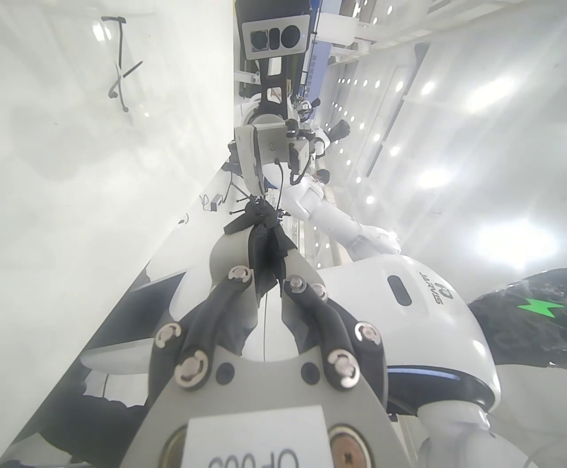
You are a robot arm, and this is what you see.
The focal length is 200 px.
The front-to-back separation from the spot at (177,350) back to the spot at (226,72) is 51.1 cm.
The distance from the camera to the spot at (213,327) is 7.0 cm.
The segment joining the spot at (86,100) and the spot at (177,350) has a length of 27.7 cm.
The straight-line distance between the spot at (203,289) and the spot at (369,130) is 704.2 cm.
